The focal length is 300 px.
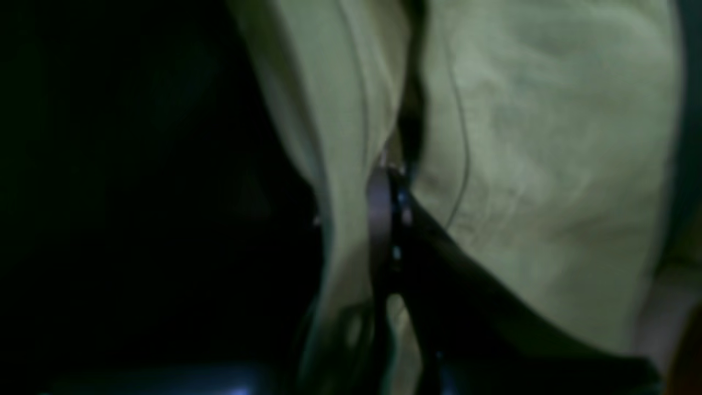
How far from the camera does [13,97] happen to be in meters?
0.084
